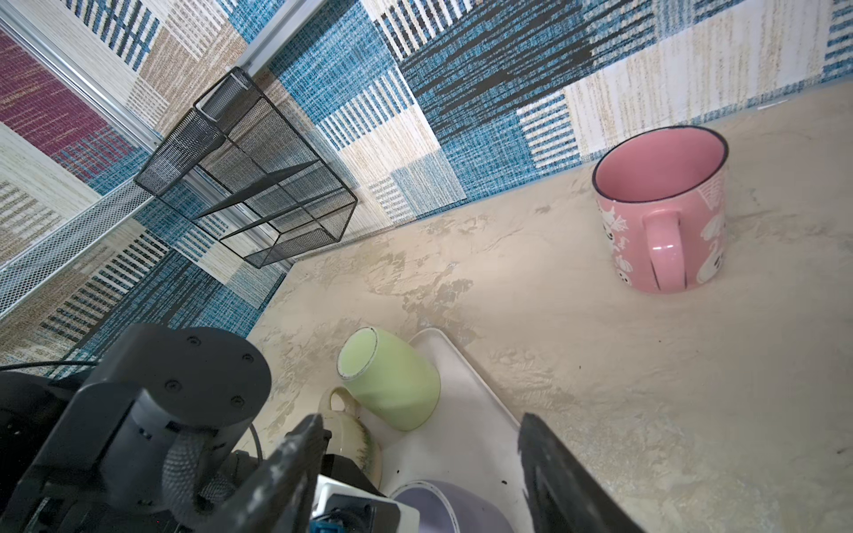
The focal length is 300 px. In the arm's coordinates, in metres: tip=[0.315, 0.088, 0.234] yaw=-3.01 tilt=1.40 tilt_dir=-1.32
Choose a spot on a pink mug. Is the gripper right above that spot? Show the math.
Pink mug: at (660, 208)
Spot straight below the gripper: below the image
Error right in the image ≈ 0.145 m
Error up in the image ≈ 0.152 m
Image right, in the arm's axes = (cos(yaw), sin(yaw)) = (cos(-3.01), sin(-3.01)) = (-0.991, -0.131)
Image up, in the arm's axes = (-sin(yaw), cos(yaw)) = (0.131, -0.991)
Move = error right · image right + error up · image up = 0.145 · (-0.991, -0.131) + 0.152 · (0.131, -0.991) = (-0.124, -0.170) m
New position = tip + move = (0.315, 0.088) + (-0.124, -0.170) = (0.191, -0.082) m
Length of the move = √((-0.124)² + (-0.170)²) = 0.210 m
Lined up (within 0.02 m)? 0.210 ≥ 0.02, so no
